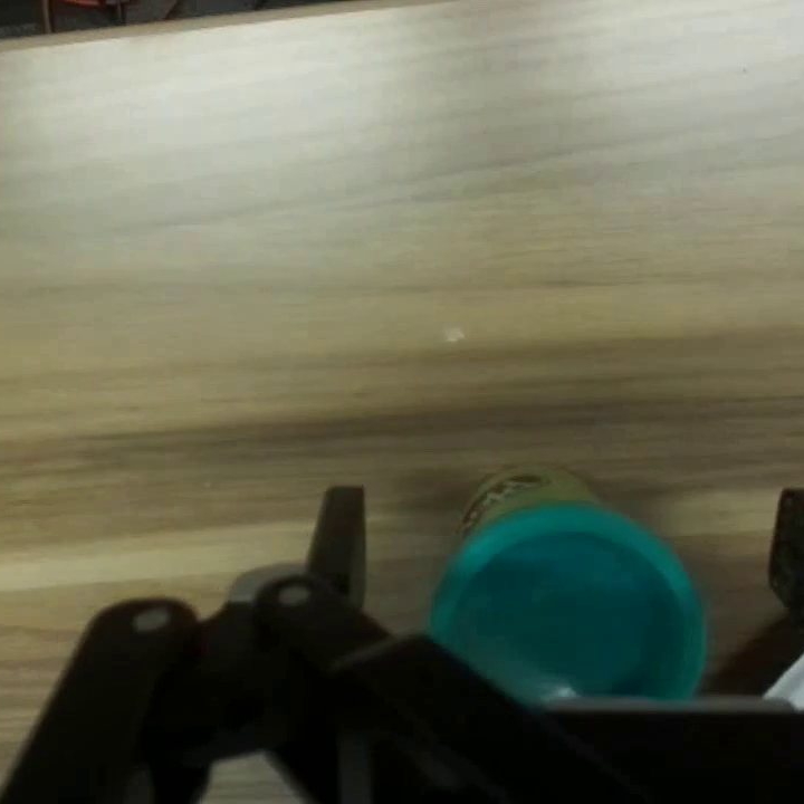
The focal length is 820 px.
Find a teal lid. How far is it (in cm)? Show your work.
Pixel: (566, 610)
Edge pixels: (433, 604), (699, 600)
Apparent span = sqrt((699 - 433)^2 + (604 - 600)^2) = 266 px
Real span: about 4.8 cm
Depth = focal length * real span / apparent span = 820 * 4.8 / 266 = 14.8 cm
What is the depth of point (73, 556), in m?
0.208
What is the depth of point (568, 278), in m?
0.190
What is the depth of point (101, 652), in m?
0.102
